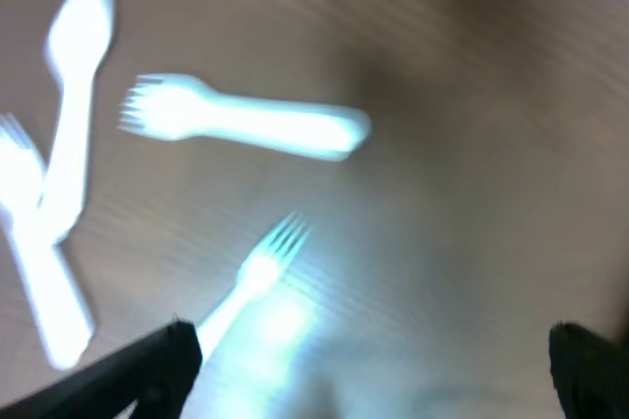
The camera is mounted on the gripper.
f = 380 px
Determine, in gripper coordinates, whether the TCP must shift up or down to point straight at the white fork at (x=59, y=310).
Down.

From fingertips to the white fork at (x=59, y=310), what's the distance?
0.280 meters.

